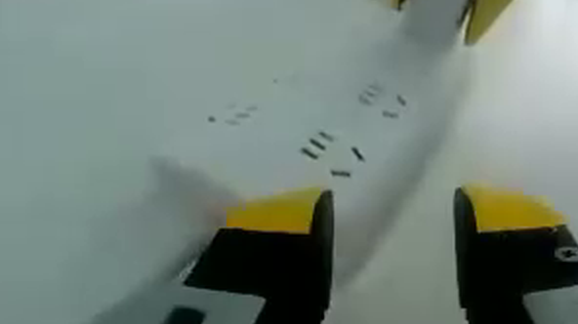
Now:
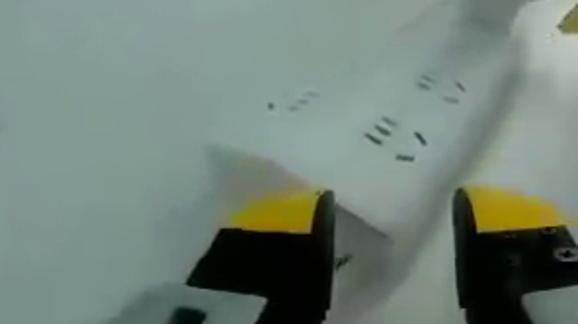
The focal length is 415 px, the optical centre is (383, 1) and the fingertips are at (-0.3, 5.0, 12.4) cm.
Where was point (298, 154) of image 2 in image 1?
[234, 167]
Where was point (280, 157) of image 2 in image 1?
[214, 170]
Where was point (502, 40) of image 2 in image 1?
[447, 53]
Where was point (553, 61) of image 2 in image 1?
[502, 75]
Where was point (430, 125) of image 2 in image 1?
[367, 140]
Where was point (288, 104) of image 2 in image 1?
[228, 117]
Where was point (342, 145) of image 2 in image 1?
[278, 159]
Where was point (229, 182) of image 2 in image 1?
[175, 194]
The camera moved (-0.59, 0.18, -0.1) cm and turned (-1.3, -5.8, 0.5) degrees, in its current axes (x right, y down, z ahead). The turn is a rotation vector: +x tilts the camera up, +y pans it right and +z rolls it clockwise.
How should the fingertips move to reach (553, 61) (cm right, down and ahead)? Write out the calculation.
In image 1: (502, 75)
Lens distortion: too large to triangulate
Depth ≈ 27.5 cm
Right of the camera ≈ 12.1 cm
Down from the camera ≈ 4.2 cm
Offset = (right, down, depth) - fingertips = (12.1, 4.2, 27.5) - (-0.3, 5.0, 12.4) = (12.4, -0.8, 15.1) cm
Between the fingers? no
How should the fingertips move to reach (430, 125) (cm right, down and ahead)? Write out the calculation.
In image 1: (367, 140)
Lens distortion: too large to triangulate
Depth ≈ 16.8 cm
Right of the camera ≈ 2.0 cm
Down from the camera ≈ 5.2 cm
Offset = (right, down, depth) - fingertips = (2.0, 5.2, 16.8) - (-0.3, 5.0, 12.4) = (2.3, 0.2, 4.4) cm
Between the fingers? no
